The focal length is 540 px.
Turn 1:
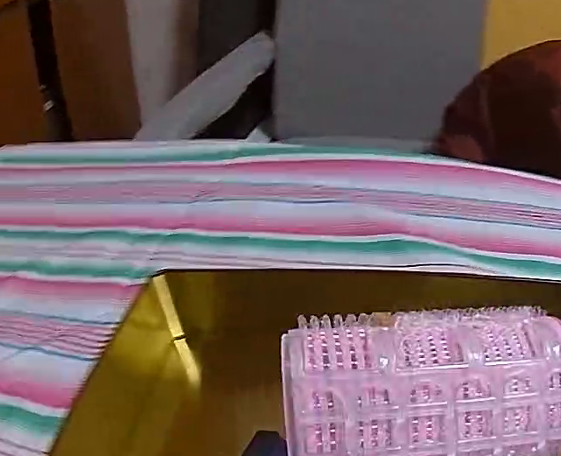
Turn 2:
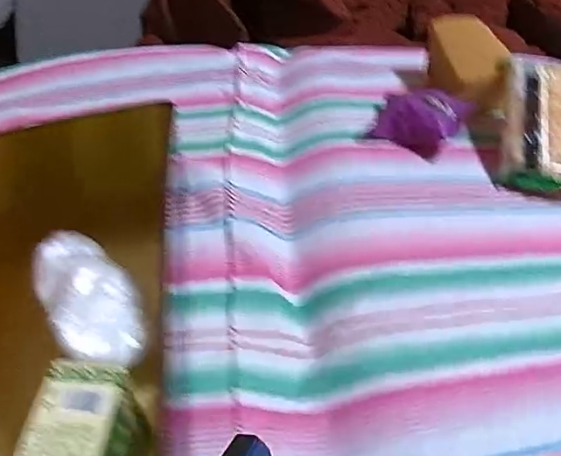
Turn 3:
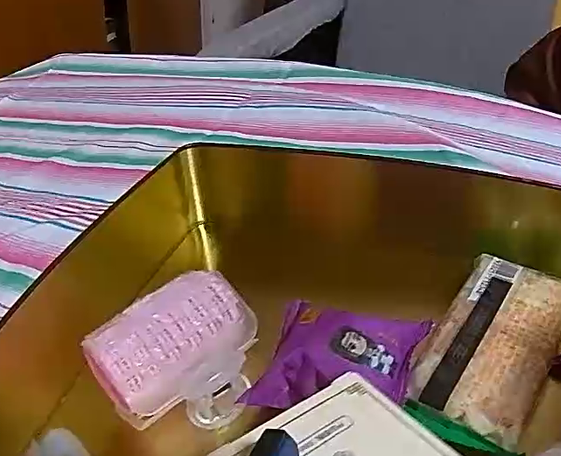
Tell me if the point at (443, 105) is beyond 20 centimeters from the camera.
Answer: yes
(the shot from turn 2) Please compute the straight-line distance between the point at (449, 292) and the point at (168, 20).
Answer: 51.9 centimeters
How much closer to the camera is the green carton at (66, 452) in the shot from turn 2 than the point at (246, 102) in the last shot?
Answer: 30.9 centimeters
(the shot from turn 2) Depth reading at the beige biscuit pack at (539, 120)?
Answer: 30.7 centimeters
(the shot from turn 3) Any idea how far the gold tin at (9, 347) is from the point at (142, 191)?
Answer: 10.3 centimeters
